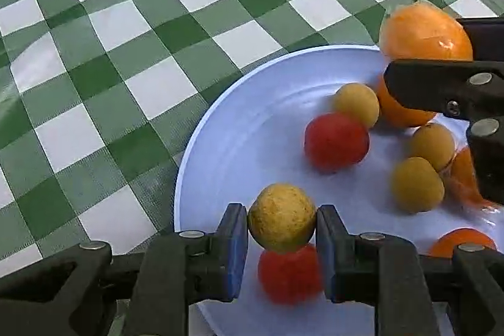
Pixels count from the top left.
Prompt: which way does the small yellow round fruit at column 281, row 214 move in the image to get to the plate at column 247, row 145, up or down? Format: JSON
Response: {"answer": "up"}

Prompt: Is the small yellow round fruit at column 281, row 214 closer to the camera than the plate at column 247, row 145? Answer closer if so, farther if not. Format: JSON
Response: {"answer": "closer"}

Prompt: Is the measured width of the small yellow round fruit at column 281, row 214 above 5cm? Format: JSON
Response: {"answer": false}

